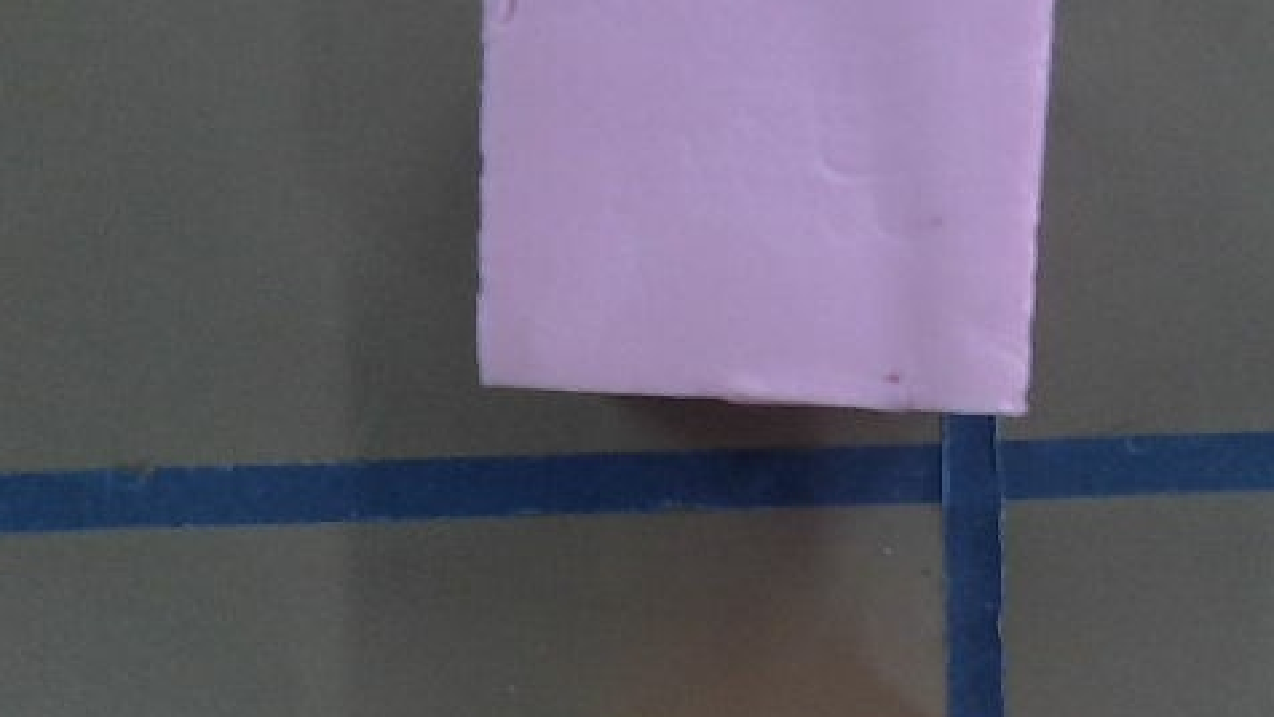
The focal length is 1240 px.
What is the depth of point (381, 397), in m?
0.197
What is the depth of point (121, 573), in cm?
19.8
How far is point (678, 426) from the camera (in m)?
0.199
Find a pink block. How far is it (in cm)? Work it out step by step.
Location: (764, 100)
Edges: (483, 107), (1041, 141)
Apparent span = sqrt((1041 - 483)**2 + (141 - 107)**2) = 559 px
Physical span ~ 6.2 cm
Depth = focal length * physical span / apparent span = 1240 * 6.2 / 559 = 13.8 cm
